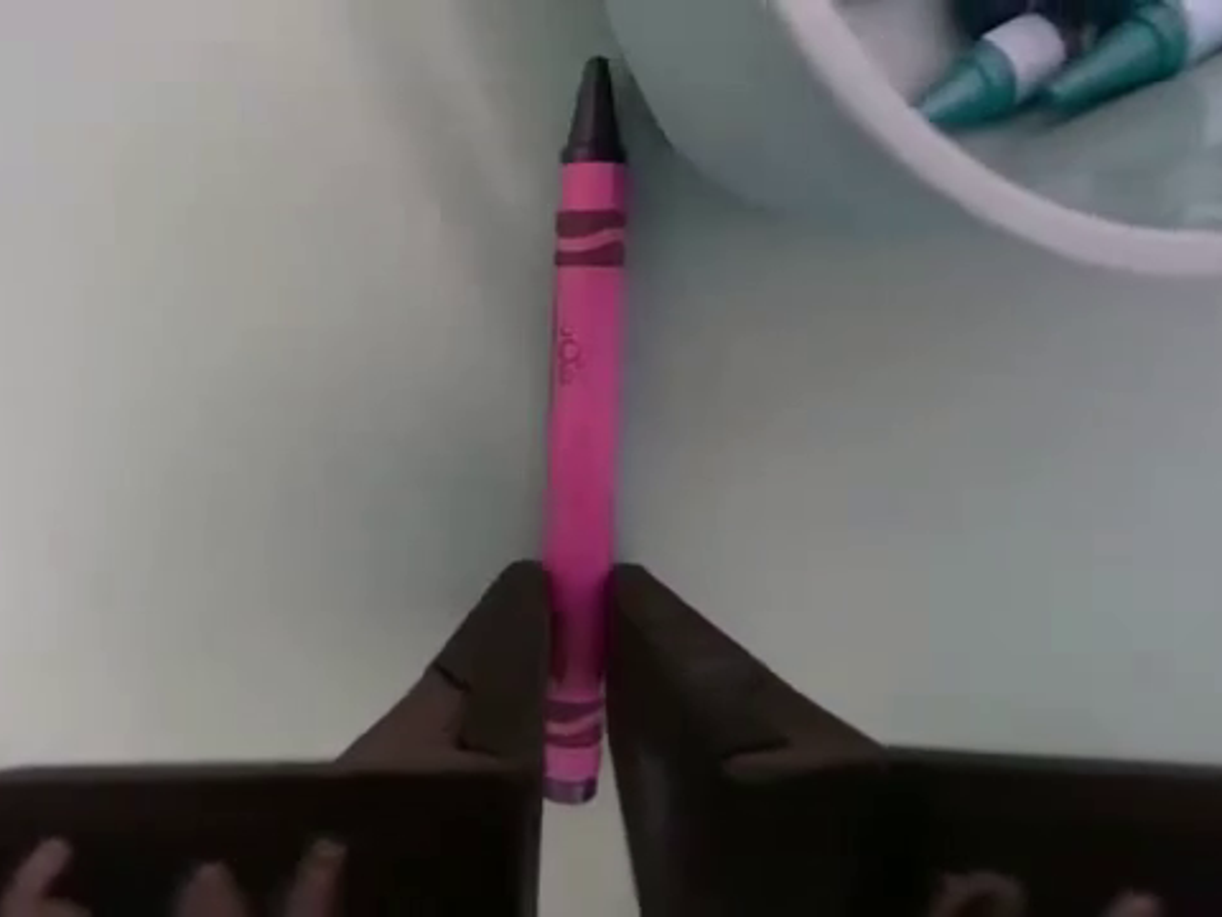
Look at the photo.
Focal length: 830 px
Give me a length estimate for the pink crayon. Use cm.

8

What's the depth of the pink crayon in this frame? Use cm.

9

